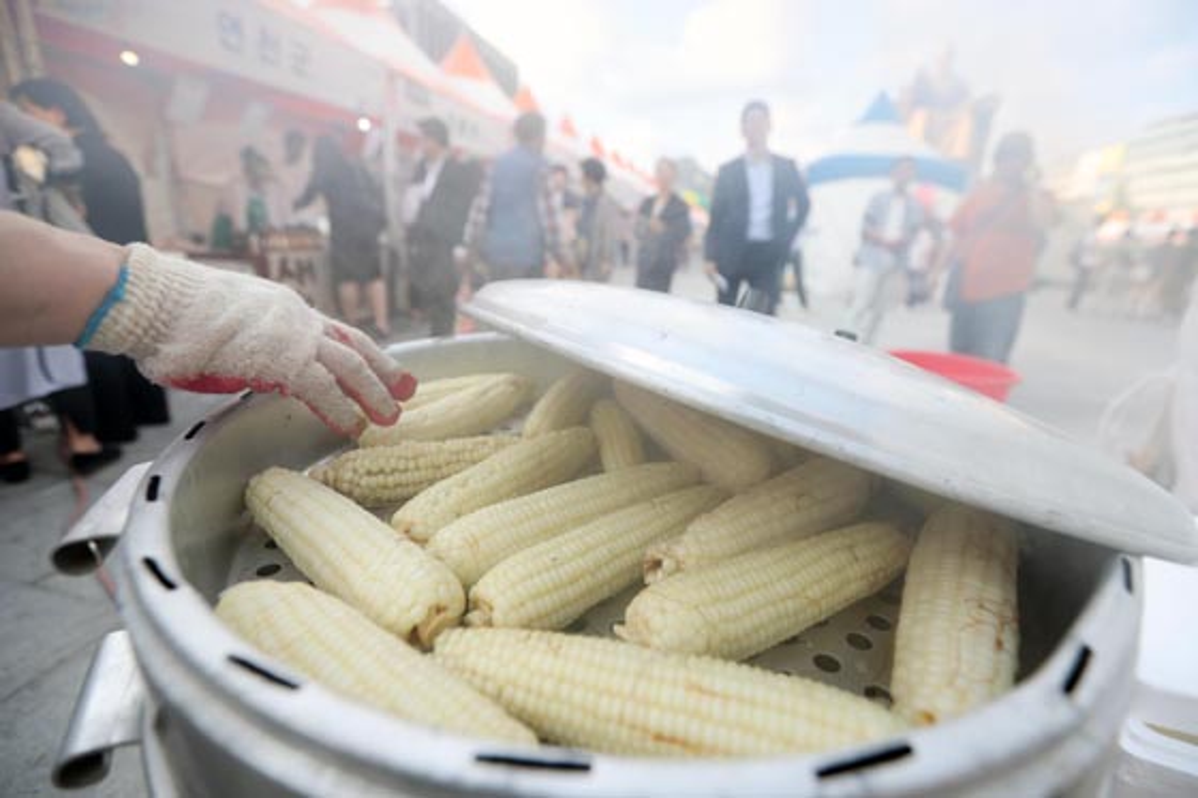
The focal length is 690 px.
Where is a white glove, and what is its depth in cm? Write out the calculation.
Location: (242, 339)
Endpoints: (110, 296), (409, 394)
Size in the image = √((409 - 110)² + (394 - 296)²) = 315 px
Physical size ≈ 19.9 cm
Distance = focal length × physical size / size in the image = 690 × 19.9 / 315 = 43.6 cm
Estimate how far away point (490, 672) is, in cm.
35.2
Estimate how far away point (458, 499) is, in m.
0.504
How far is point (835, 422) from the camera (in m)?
0.349
